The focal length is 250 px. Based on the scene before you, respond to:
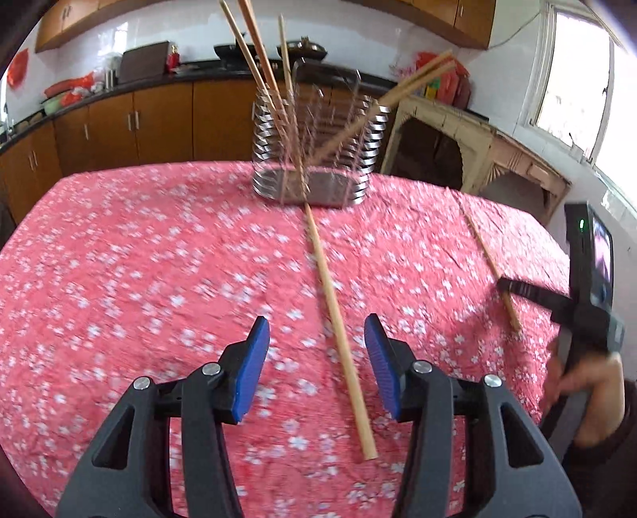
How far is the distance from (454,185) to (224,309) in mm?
1204

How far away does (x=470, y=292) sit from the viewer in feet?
0.72

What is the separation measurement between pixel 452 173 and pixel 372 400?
4.308 feet

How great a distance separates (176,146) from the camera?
1100 millimetres

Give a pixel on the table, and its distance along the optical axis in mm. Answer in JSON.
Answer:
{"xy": [119, 259], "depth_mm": 170}

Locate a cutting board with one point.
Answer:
(143,61)

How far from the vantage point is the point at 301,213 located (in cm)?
26.5

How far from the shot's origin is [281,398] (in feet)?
0.41

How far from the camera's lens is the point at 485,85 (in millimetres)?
1135

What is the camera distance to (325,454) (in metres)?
0.10

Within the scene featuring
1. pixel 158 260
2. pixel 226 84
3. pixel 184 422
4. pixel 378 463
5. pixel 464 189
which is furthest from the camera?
pixel 226 84

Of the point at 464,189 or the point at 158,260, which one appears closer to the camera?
the point at 158,260

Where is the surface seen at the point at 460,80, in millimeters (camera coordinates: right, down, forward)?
(1030, -1287, 1189)

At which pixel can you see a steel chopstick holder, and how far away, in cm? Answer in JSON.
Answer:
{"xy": [314, 155], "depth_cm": 24.8}

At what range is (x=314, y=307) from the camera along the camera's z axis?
0.18 m

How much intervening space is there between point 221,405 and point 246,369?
0.02 meters

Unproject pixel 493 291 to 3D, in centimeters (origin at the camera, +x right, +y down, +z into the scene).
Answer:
(20.0, 3.7, 22.8)

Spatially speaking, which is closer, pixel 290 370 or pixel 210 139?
pixel 290 370

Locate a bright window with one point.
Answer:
[573, 80]

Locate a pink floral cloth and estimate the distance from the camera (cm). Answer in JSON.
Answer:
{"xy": [159, 259], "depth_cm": 18.1}

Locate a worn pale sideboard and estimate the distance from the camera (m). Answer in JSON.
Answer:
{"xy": [450, 123], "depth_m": 0.753}

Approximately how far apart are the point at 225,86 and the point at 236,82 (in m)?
0.06

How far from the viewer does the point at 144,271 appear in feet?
0.55
